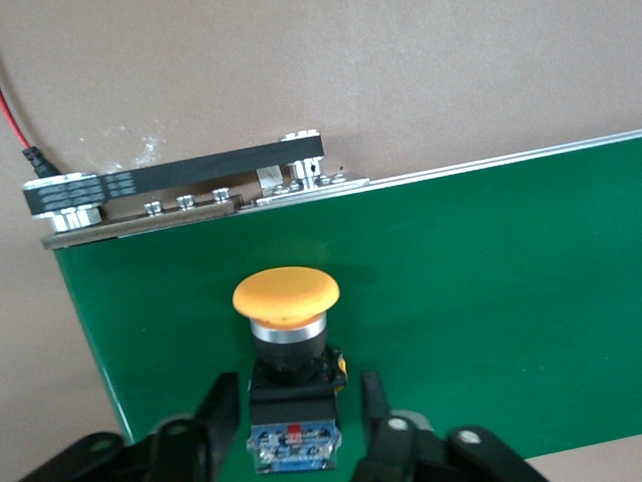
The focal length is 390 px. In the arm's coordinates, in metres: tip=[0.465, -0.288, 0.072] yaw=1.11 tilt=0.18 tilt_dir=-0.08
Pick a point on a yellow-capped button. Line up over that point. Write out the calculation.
Yellow-capped button: pixel (289, 377)
Going straight down, the gripper lands at: (299, 392)
Offset right in the image ≈ -0.003 m
Offset up in the image ≈ 0.017 m
Image right, in the arm's axes = (cos(yaw), sin(yaw)) = (cos(1.11), sin(1.11)) = (0.445, 0.896)
Image up, in the arm's axes = (-sin(yaw), cos(yaw)) = (-0.896, 0.445)
Move = offset right * image right + offset up * image up = -0.003 * (0.445, 0.896) + 0.017 * (-0.896, 0.445) = (-0.017, 0.005) m
Goal = tip + move = (0.465, -0.288) + (-0.017, 0.005) = (0.448, -0.283) m
Distance to move = sqrt((-0.017)^2 + 0.005^2) = 0.018 m
Already lined up (within 0.02 m)? 0.018 < 0.02, so yes
